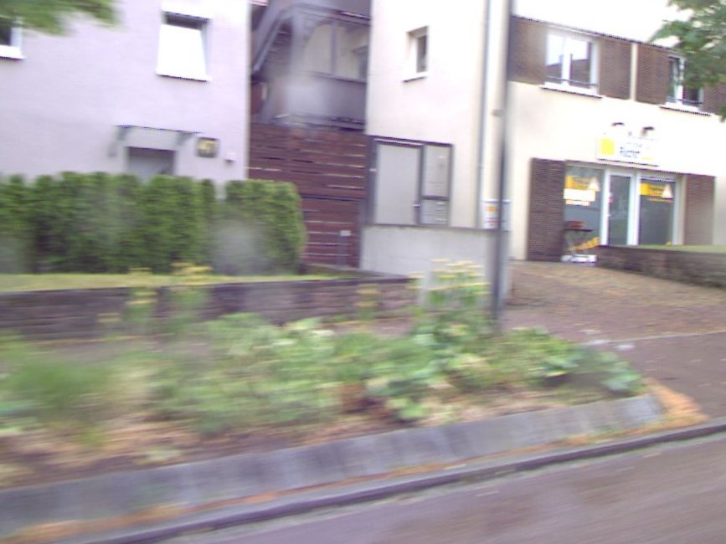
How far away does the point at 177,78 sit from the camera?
45.7 feet

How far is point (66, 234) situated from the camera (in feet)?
35.9

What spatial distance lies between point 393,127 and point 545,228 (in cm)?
428

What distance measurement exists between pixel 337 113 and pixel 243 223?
1068 cm

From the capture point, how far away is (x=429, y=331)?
649 centimetres

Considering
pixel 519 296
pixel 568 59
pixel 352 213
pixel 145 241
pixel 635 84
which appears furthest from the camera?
pixel 568 59

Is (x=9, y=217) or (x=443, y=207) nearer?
(x=9, y=217)

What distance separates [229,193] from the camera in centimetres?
1180

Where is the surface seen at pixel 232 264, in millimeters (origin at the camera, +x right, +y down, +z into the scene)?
(-1890, -120, 11857)

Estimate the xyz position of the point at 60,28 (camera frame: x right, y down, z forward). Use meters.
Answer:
(-2.29, -1.77, 6.03)

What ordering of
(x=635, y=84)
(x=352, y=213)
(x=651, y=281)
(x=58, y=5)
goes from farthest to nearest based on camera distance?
(x=635, y=84), (x=352, y=213), (x=651, y=281), (x=58, y=5)

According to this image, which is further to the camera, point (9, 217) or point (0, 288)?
point (9, 217)

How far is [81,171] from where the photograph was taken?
1120cm

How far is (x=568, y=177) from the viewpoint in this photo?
19134mm

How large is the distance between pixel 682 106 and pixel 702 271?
22.5 feet

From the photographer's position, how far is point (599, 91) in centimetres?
1910

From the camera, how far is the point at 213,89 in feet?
46.9

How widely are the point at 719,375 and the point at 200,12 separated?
1033cm

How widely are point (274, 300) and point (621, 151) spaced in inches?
512

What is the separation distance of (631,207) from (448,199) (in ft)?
17.0

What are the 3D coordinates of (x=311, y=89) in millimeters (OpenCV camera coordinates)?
(-1280, -4385, 20345)

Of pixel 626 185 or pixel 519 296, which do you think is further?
pixel 626 185

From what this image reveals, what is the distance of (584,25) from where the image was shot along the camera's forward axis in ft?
61.6
